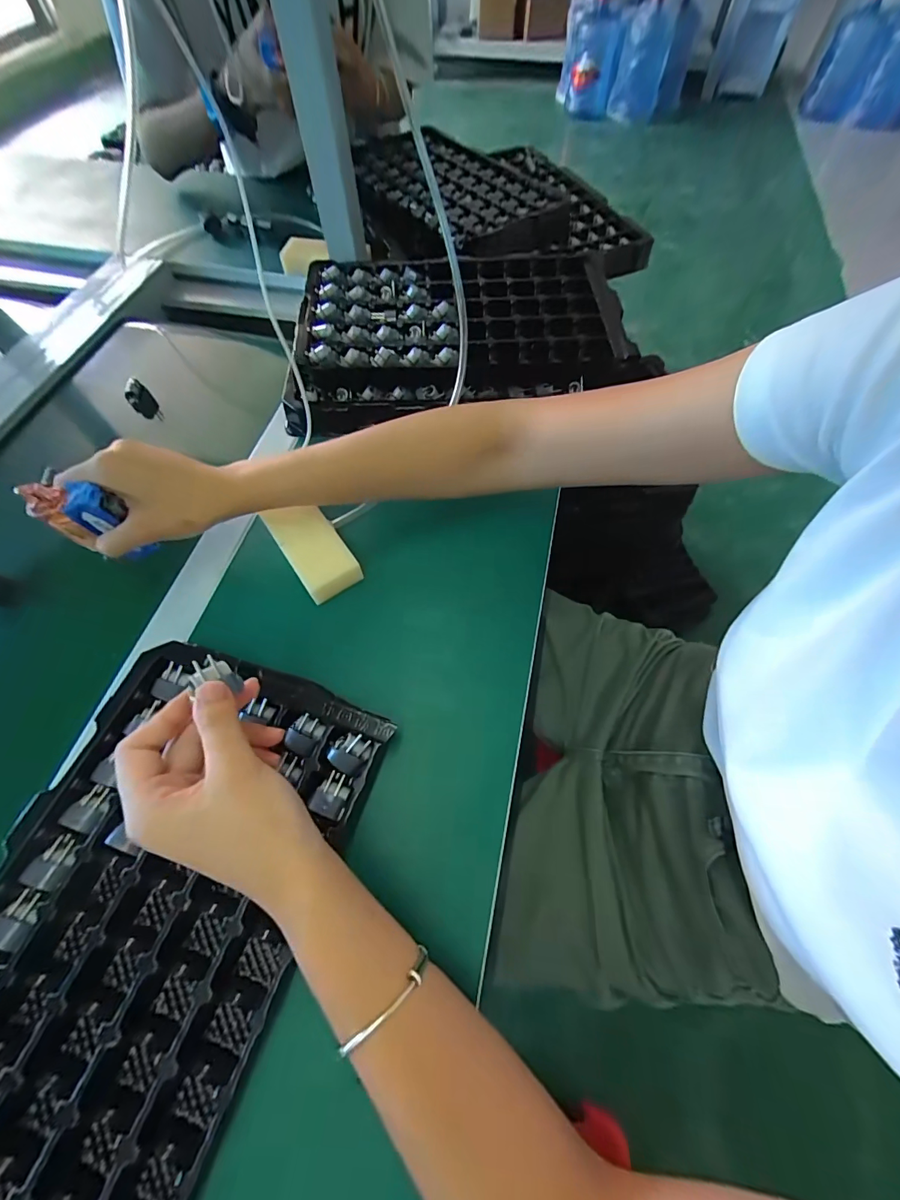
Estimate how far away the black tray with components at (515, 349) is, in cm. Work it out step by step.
Edge pixels: (295, 354), (618, 295)
Actual size ≈ 38.8 cm
Size in pixels = √((618 - 295)² + (354 - 295)²) = 328 px
Focal length ≈ 420 px
Distance from the camera = focal length × actual size / size in pixels = 420 × 38.8 / 328 = 49.7 cm
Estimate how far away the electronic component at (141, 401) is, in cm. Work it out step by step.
Edge pixels: (127, 380), (162, 419)
Actual size ≈ 6.4 cm
Size in pixels = √((162 - 127)² + (419 - 380)²) = 52 px
Distance from the camera = focal length × actual size / size in pixels = 420 × 6.4 / 52 = 51.7 cm
